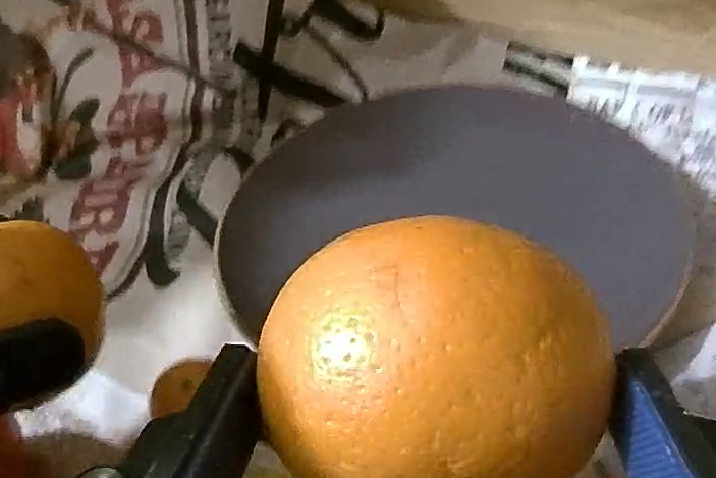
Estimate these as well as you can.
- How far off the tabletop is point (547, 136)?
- Its height is 2 centimetres.
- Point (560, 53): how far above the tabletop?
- Its height is 2 centimetres.
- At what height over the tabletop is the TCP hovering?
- I'd estimate 7 centimetres.
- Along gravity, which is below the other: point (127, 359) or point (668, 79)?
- Point (127, 359) is lower.
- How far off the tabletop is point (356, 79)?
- It's 2 centimetres up.
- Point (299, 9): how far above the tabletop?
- It's 7 centimetres up.
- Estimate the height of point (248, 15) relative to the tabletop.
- It's 8 centimetres up.
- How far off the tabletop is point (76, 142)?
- Its height is 2 centimetres.
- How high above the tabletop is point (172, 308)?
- It's 0 centimetres up.
